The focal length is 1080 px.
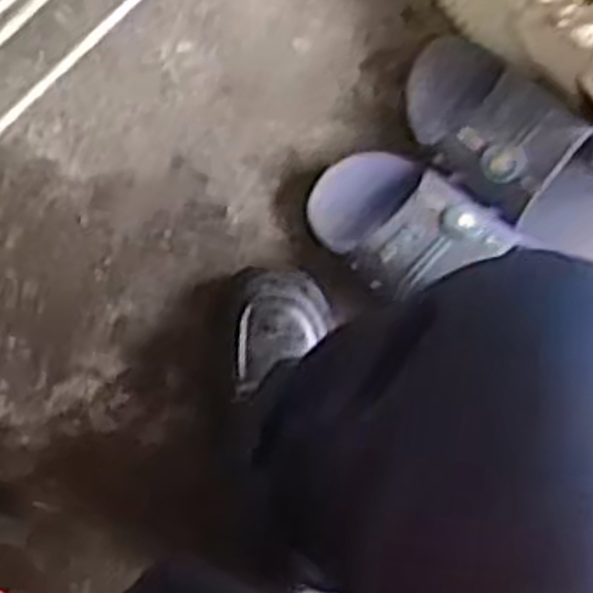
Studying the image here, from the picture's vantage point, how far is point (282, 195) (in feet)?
2.766

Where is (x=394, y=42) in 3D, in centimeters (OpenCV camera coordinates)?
(7.7, -20.2, 86.8)

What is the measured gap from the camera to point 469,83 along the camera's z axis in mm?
851

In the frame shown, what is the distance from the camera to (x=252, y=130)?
0.844 m

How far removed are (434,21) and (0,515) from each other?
508 millimetres

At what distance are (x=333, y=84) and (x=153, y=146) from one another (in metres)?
0.152

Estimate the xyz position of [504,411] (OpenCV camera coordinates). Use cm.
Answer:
(7.5, 4.2, 40.4)

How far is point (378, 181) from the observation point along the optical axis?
2.696ft

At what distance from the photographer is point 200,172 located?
82.8 cm

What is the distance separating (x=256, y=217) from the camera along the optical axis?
835 millimetres

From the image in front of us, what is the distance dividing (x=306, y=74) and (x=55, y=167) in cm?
21.3

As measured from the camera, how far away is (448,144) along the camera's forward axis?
0.835 metres

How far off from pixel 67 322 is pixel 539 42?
0.407 metres

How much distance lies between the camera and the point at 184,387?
0.821 m

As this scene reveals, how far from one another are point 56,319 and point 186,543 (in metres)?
0.192

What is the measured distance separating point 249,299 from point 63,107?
8.12 inches

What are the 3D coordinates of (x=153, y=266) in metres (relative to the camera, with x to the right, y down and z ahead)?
(-0.110, -0.023, 0.816)

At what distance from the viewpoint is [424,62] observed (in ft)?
2.815
